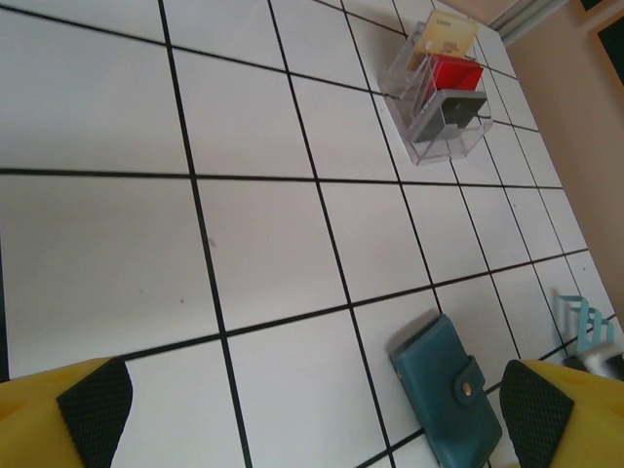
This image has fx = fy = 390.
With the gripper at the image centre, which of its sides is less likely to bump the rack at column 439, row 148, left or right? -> left
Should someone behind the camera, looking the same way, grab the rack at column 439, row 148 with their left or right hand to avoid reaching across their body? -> right
